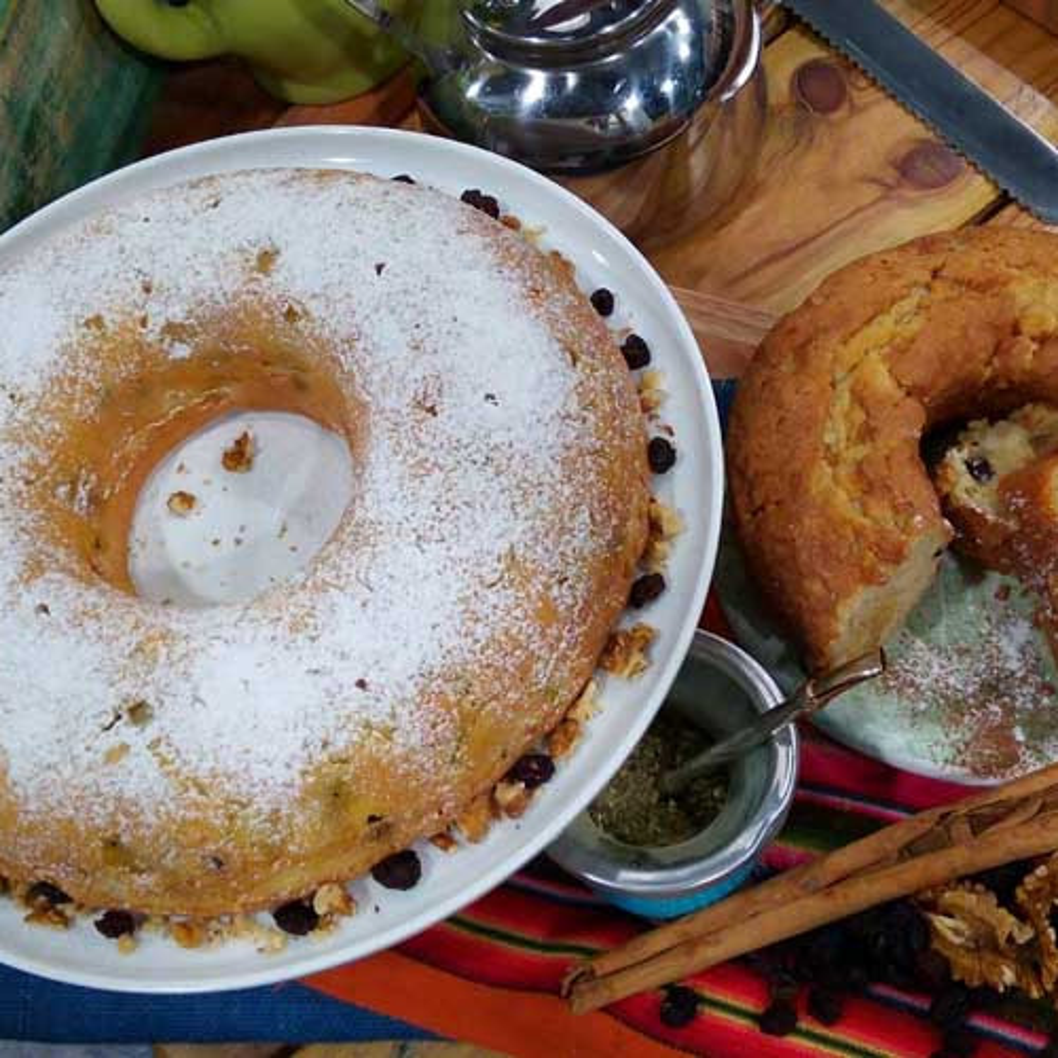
Query: How far from the camera would you say the bowl rim is?
Result: Around 58.8 cm.
Query: What's the straight distance from the walnut piece located at x=980, y=940 over to the bowl rim located at x=745, y=836?
Result: Around 8.6 cm.
Query: Along the viewing direction, how far away is the walnut piece located at x=980, y=940?
Result: Around 60.8 cm.
Query: Which is nearer to us in this shot, point x=978, y=417 or point x=339, y=612?
Result: Point x=339, y=612.
Query: Give an estimate of the distance between point x=828, y=883 and point x=978, y=417.
Result: Around 18.9 cm.
Query: Distance of point x=591, y=544 from the lens?
Result: Around 58.7 cm.
Query: Please compute the straight-line distance between point x=591, y=544 and point x=339, y=612.
Result: Around 7.9 cm.
Query: point x=828, y=883 further than 92 cm from cam
Result: No.
